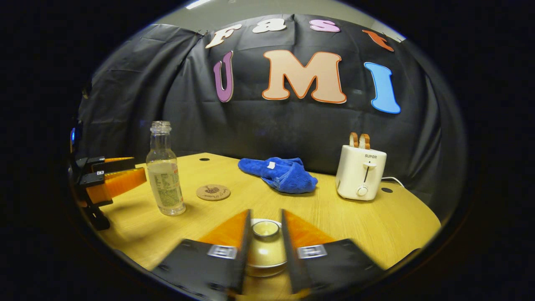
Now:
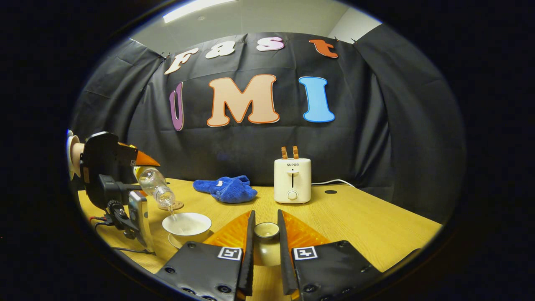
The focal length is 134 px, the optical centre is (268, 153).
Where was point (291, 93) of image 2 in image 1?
[357, 76]
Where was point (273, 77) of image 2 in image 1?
[338, 57]
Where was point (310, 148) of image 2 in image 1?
[375, 139]
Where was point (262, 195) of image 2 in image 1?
[321, 186]
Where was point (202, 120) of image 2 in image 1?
[255, 92]
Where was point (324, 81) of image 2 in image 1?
[388, 71]
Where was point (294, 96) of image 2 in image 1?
[361, 80]
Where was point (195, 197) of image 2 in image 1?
[242, 181]
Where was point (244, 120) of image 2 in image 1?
[306, 96]
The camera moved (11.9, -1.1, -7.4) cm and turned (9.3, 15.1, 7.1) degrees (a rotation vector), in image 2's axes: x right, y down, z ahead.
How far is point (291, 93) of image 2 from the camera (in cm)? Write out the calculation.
Match in image 1: (357, 76)
Lens distortion: too large to triangulate
Depth by eye ≈ 65.4 cm
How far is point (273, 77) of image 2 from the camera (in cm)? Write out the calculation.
Match in image 1: (338, 57)
Lens distortion: too large to triangulate
Depth by eye ≈ 65.7 cm
